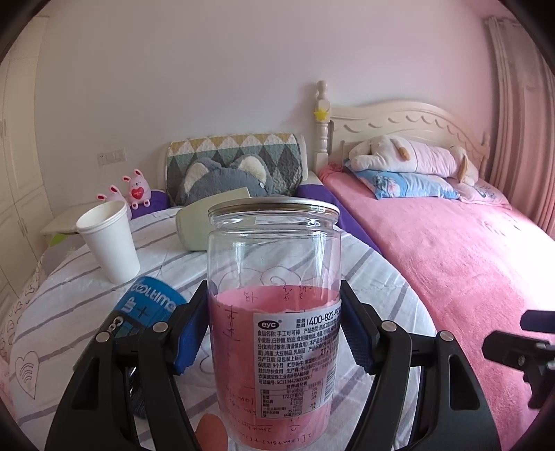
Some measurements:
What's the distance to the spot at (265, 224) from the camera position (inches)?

I'd say 3.2 inches.

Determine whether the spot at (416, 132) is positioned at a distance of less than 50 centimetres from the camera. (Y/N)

N

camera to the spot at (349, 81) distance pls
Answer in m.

About 0.956 metres from the camera.

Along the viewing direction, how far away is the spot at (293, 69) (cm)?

92.0 centimetres, roughly.

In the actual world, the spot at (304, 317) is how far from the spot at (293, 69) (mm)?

Somewhere around 1232 millimetres.

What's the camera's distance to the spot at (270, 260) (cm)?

Approximately 7.6 centimetres.

